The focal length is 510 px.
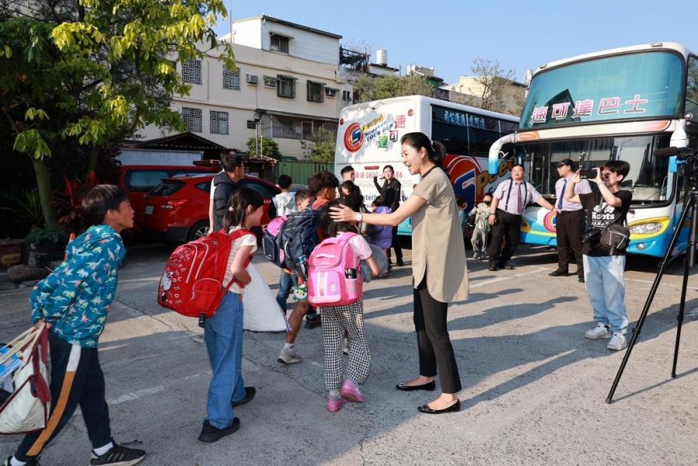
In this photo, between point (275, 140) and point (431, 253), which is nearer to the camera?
point (431, 253)

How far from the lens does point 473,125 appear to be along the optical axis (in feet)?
39.9

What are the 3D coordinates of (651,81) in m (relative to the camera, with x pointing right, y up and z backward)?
(4.70, 2.35, -7.96)

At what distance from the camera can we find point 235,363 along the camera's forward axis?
10.3 feet

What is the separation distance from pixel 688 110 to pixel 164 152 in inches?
499

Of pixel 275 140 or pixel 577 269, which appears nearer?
pixel 577 269

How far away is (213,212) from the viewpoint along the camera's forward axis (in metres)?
5.35

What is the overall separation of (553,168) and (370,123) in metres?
4.00

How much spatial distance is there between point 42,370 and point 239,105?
25980 mm

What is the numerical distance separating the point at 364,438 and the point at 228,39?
102 ft

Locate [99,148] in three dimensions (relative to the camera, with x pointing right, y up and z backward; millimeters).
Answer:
(-4618, 1558, -9477)

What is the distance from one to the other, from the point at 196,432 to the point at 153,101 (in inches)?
277

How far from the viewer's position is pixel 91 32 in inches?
313

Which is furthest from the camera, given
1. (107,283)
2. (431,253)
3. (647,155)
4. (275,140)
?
(275,140)

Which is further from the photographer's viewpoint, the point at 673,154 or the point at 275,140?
the point at 275,140

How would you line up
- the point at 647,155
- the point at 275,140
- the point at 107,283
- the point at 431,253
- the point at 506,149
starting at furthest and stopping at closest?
the point at 275,140 > the point at 506,149 > the point at 647,155 > the point at 431,253 > the point at 107,283

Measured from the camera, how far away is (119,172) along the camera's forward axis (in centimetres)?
1095

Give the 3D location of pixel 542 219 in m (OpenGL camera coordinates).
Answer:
(3.42, 0.24, -9.04)

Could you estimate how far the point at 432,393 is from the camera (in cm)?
387

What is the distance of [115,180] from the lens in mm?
11367

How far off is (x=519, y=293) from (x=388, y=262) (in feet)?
7.82

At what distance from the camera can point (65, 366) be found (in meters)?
2.55

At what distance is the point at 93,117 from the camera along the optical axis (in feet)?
31.3
